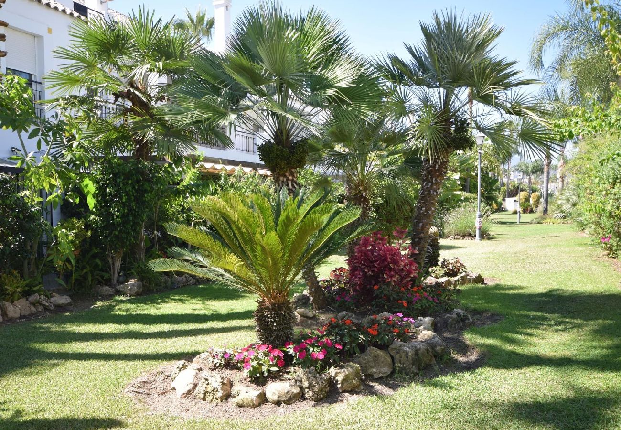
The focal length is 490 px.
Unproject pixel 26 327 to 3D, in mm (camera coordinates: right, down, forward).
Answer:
(-4355, 1728, 7496)

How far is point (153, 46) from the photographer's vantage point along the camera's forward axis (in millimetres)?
10047

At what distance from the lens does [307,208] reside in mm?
5527

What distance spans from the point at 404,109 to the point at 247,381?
540 cm

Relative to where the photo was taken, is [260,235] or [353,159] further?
[353,159]

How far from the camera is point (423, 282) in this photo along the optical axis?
9555mm

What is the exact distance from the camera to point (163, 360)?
19.7ft

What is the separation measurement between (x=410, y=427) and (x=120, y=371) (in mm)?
3335

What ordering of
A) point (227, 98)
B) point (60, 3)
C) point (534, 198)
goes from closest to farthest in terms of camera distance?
1. point (227, 98)
2. point (60, 3)
3. point (534, 198)

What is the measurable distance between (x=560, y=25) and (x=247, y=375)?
853 inches

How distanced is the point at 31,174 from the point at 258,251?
8.01 ft

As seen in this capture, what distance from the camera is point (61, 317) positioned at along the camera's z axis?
328 inches

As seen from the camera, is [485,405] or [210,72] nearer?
[485,405]

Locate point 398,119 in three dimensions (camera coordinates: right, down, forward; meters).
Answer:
(1.54, -1.68, 8.57)

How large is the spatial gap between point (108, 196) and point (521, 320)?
8079mm

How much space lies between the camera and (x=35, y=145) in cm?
1257

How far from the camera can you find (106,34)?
379 inches

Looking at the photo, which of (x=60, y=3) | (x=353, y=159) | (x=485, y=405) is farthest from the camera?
(x=60, y=3)

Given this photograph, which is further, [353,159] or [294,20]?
[353,159]

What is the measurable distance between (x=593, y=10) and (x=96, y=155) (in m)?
9.13

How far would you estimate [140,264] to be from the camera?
1084cm

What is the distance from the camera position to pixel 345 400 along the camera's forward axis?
15.6 feet

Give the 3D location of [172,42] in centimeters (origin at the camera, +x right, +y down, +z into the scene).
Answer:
(-289, -360, 1019)
